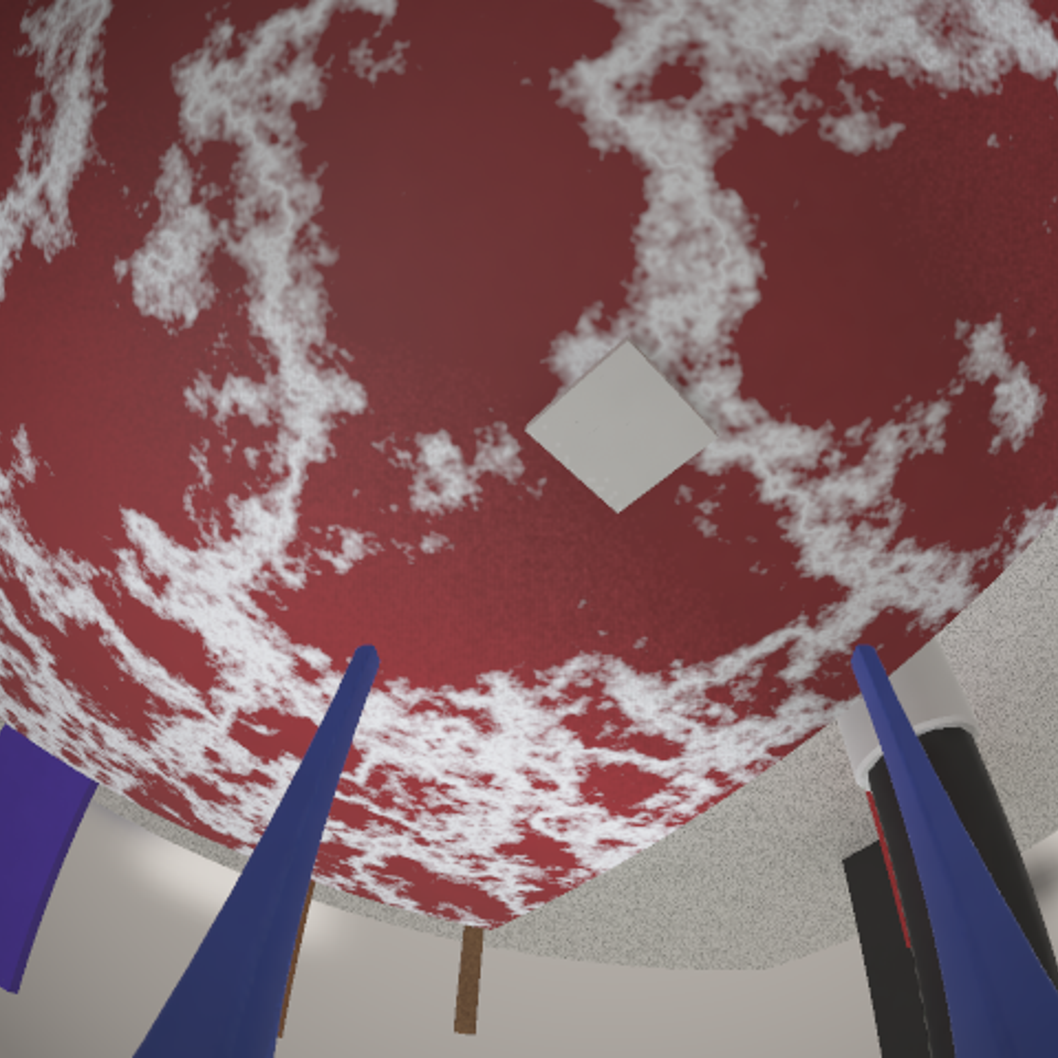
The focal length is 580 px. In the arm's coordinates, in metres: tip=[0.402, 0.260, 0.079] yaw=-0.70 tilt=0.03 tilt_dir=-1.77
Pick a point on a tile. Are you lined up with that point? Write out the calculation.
Tile: at (622, 426)
Spot straight below the gripper: (610, 424)
Error right in the picture ~ 0.004 m
Error up in the picture ~ 0.000 m
Picture right, in the arm's axes = (cos(yaw), sin(yaw)) = (cos(-0.70), sin(-0.70)) = (0.765, -0.644)
Picture up, in the arm's axes = (-sin(yaw), cos(yaw)) = (0.644, 0.765)
Move = error right * picture right + error up * picture up = 0.004 * (0.765, -0.644) + 0.000 * (0.644, 0.765) = (0.003, -0.003) m
Target = tip + move = (0.402, 0.260) + (0.003, -0.003) = (0.405, 0.257) m
Distance to move = sqrt(0.003**2 + (-0.003)**2) = 0.004 m
Lined up (within 0.02 m)? 0.004 < 0.02, so yes
